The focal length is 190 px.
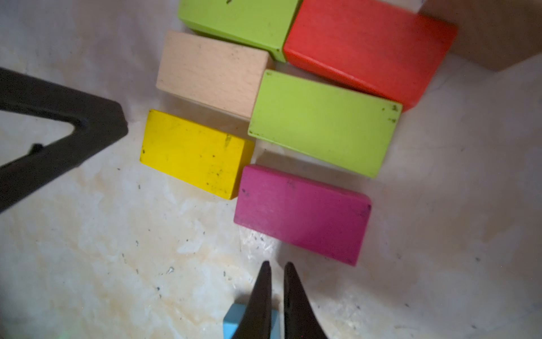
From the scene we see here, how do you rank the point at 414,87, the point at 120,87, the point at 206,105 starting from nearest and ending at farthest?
1. the point at 414,87
2. the point at 206,105
3. the point at 120,87

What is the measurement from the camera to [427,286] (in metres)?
0.09

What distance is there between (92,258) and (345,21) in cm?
21.9

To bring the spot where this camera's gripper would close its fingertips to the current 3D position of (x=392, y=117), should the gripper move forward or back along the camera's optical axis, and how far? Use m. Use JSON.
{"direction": "back", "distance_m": 0.017}

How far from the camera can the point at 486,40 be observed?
70mm

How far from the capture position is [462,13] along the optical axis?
0.07 metres

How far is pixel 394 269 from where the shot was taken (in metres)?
0.09

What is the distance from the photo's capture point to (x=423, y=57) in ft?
0.24

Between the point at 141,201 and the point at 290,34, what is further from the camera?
the point at 141,201

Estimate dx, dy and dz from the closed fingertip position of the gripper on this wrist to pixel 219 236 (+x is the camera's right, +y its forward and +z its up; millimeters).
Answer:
(-33, 22, 11)

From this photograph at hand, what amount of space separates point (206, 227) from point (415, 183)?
11.6cm

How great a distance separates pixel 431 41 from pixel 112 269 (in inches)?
8.87

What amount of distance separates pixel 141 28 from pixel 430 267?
0.682ft

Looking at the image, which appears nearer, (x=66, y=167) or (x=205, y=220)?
(x=66, y=167)

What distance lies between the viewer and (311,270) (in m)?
0.10

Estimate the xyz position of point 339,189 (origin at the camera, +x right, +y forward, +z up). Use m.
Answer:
(0.032, 0.091, -0.010)

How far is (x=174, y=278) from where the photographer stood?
127 mm

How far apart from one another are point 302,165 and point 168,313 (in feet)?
0.43

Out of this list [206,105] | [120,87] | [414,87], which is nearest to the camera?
[414,87]

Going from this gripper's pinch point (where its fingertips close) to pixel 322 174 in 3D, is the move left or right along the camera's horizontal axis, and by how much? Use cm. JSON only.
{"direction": "right", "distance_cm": 2.6}

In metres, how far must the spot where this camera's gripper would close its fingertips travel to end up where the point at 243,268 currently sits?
0.03

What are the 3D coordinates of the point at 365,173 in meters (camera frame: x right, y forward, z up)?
(0.041, 0.082, -0.003)

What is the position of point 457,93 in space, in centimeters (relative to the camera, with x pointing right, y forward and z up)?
(8.2, 8.3, 3.0)

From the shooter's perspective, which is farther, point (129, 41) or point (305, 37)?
point (129, 41)

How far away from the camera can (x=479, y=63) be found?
8.0cm

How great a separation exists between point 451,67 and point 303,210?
0.09m

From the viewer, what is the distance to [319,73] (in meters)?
0.09
